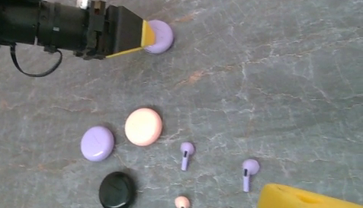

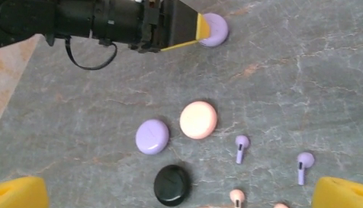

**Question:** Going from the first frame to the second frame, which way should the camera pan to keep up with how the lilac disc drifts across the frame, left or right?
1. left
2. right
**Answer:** 2

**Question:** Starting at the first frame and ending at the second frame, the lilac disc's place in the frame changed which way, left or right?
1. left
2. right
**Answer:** 2

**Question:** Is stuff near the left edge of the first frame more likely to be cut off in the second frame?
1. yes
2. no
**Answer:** 2

